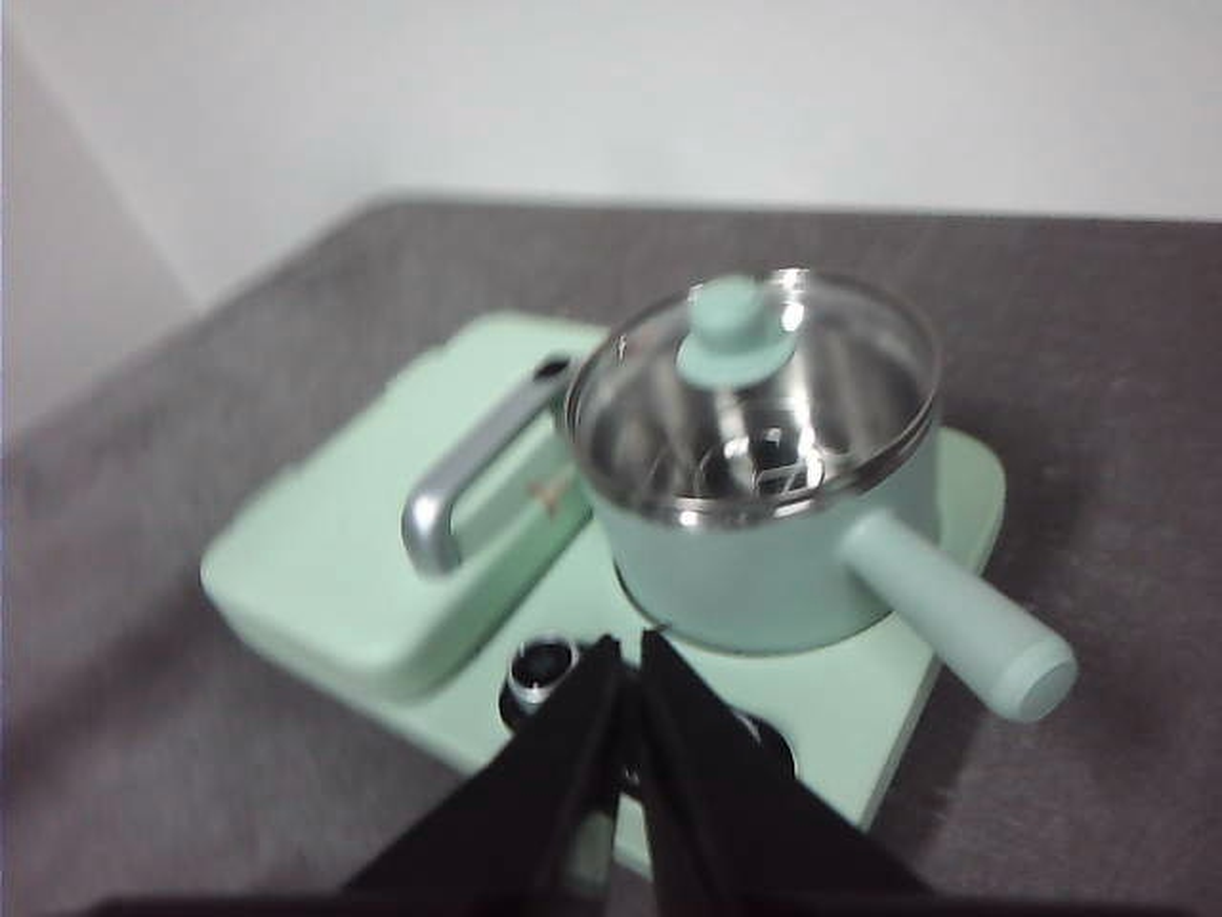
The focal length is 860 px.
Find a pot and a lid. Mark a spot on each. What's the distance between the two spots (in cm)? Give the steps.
Pot: pixel (749, 428), depth ≈ 42.1 cm
Lid: pixel (787, 400), depth ≈ 40.9 cm
Gap across the image ≈ 2.1 cm
Depth gap = 42.1 − 40.9 = 1.2 cm
Total distance = √(gap across the image² + depth gap²) = √(2.1² + 1.2²) = 2.4 cm
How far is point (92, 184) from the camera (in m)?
1.142
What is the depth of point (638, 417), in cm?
41.1
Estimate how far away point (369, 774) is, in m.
0.432
